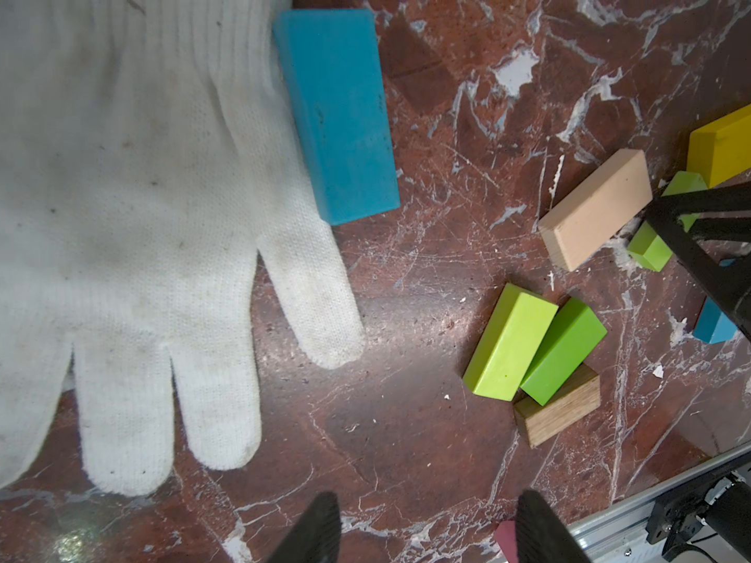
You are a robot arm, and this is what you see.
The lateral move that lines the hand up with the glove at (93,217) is 107 mm left.
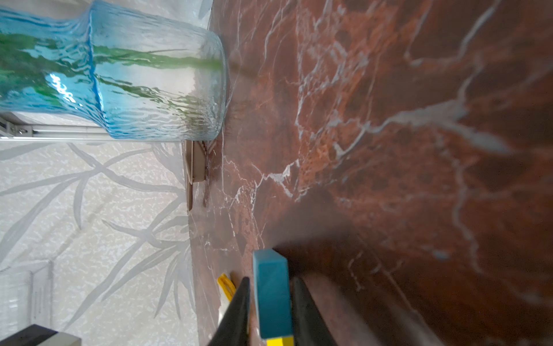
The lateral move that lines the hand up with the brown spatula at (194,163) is 124 mm left.
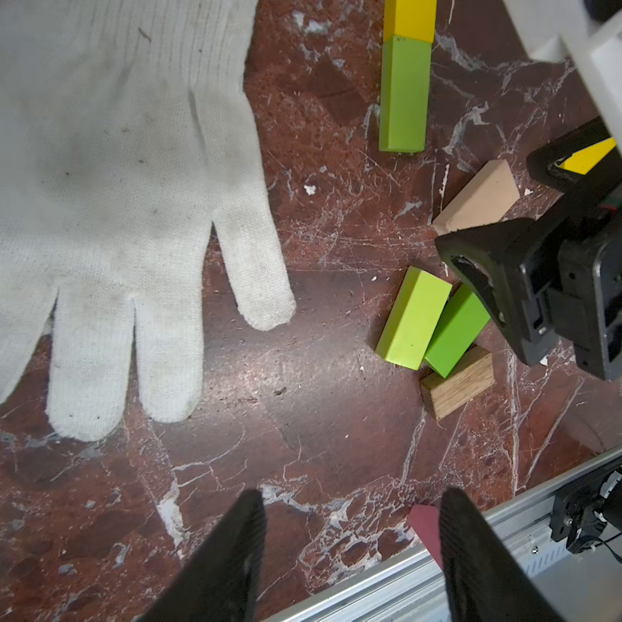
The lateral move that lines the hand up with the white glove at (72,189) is 112 mm left.
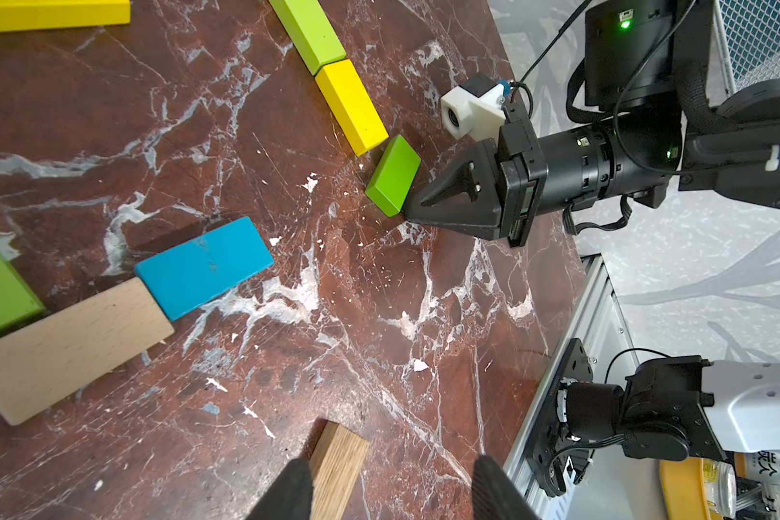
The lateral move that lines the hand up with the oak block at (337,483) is 34 mm left.
